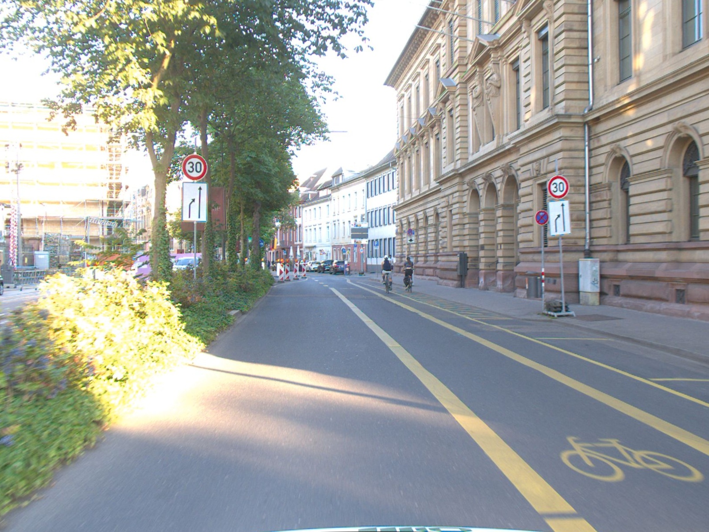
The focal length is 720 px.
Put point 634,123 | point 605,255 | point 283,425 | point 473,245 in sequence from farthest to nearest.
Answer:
1. point 473,245
2. point 605,255
3. point 634,123
4. point 283,425

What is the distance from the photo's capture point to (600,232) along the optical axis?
2212cm

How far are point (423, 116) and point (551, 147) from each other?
27523mm

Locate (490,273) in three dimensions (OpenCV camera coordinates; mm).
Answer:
(6270, 340, 32743)

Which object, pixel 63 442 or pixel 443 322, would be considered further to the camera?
pixel 443 322

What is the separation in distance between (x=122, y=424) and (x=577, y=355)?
301 inches

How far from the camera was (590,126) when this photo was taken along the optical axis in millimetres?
22720

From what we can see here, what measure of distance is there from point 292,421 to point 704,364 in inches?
295

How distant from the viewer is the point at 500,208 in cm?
3039

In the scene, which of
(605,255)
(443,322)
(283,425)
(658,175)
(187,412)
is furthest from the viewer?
(605,255)

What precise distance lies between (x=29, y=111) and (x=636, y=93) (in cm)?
7679

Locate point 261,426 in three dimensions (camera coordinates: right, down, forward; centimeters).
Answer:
(-86, 141, 666)

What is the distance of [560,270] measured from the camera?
74.2 ft

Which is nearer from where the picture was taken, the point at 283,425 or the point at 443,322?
the point at 283,425

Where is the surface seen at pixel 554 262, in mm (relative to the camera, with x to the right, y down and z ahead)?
(6621, -101, 23513)

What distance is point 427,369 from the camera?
10026 mm

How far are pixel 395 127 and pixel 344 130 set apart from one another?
22359 millimetres

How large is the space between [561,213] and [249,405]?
531 inches

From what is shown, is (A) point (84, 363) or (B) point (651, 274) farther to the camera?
(B) point (651, 274)

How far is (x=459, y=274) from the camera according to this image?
3638 cm

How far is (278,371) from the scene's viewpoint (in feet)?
31.7

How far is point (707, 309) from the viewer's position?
53.3ft

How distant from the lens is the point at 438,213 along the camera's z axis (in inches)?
1837
